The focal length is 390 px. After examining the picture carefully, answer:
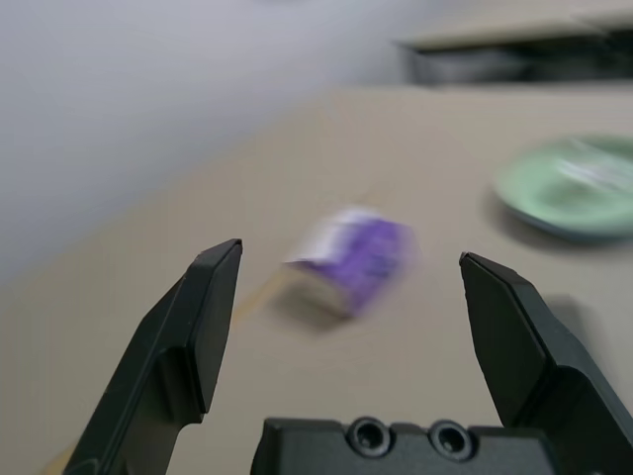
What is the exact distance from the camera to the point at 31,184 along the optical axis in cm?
87.0

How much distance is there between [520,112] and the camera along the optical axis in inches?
28.66

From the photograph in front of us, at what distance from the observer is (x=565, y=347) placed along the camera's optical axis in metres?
0.09

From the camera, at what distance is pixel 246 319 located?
1.685 ft

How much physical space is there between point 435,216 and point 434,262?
0.319 ft

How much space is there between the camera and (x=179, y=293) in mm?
94

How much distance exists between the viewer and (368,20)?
1369 mm

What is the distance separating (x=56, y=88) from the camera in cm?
86.4

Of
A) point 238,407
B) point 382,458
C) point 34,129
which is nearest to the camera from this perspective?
point 382,458

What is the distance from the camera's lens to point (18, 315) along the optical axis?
695 mm

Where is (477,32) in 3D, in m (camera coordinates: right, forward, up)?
(0.527, 1.264, 0.677)

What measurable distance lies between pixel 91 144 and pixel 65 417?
678 millimetres

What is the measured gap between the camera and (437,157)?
26.97 inches

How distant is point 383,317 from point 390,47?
4.353 ft

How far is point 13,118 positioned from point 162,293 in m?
0.57

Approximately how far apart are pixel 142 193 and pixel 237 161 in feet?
0.95

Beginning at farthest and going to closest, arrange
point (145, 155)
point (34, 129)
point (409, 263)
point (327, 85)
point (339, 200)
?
point (327, 85)
point (145, 155)
point (34, 129)
point (339, 200)
point (409, 263)

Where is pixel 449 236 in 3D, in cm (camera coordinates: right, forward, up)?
(17.9, 52.3, 0.4)

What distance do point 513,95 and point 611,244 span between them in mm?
472

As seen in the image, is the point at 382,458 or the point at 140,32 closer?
the point at 382,458

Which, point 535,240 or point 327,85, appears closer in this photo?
point 535,240

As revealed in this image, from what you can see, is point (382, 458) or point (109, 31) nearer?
point (382, 458)

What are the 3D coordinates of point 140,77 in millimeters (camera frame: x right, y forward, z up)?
(-438, 966, 403)
